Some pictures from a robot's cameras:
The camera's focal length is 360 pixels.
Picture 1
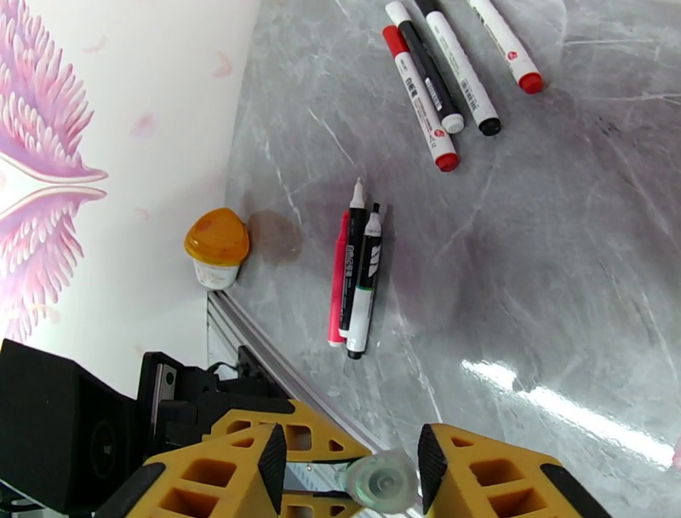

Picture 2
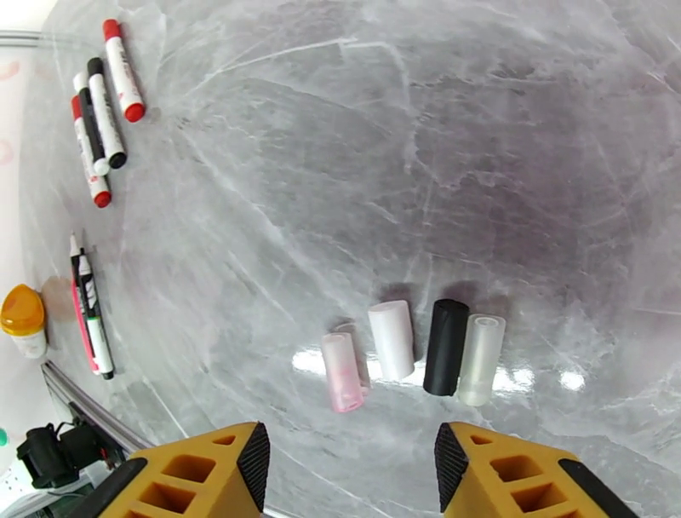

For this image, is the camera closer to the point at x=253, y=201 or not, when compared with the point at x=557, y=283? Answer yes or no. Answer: no
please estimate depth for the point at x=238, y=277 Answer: That's 19.0 centimeters.
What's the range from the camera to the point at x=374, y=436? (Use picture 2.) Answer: About 17.1 centimeters from the camera.
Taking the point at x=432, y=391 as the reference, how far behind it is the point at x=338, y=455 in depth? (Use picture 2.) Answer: The point at x=338, y=455 is 4.6 centimeters farther back.
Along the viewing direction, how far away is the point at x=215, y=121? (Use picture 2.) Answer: 18.2 centimeters or so.
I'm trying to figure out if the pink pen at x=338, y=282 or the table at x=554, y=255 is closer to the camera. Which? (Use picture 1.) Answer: The table is closer.
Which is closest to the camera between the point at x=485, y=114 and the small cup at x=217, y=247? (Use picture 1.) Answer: The point at x=485, y=114, by the look of it.
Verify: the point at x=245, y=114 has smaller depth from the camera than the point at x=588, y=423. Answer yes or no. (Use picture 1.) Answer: no
